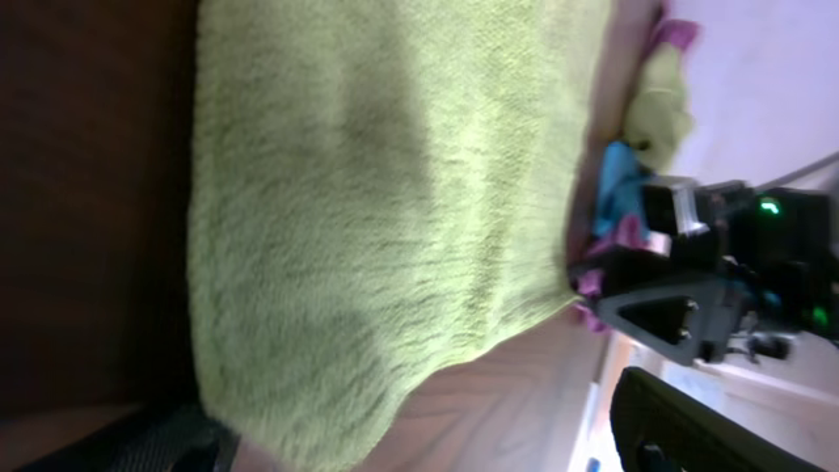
- Say the move that gets the fingers lined up with the green cloth @ (x=391, y=112). Round it. Say it as you would aloud.
- left one centimetre / up five centimetres
